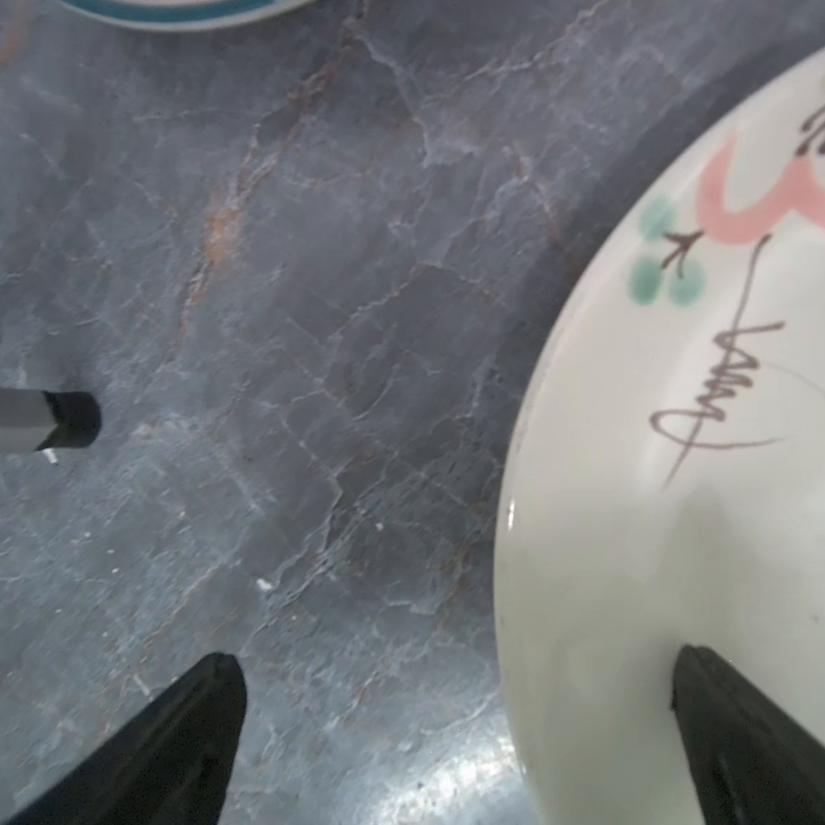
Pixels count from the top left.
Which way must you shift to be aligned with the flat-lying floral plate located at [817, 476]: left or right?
To grasp the flat-lying floral plate located at [817, 476], the jaws have to slide right.
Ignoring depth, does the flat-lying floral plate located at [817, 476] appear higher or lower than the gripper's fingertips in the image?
In the image, the flat-lying floral plate located at [817, 476] appears higher than the gripper's fingertips.
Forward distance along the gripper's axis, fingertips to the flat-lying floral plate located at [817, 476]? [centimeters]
Projected onto the approach axis, the distance from the fingertips to the flat-lying floral plate located at [817, 476] comes to 1.5 centimeters.
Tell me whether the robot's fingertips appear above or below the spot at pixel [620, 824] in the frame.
The robot's fingertips appear above the spot at pixel [620, 824] in the frame.
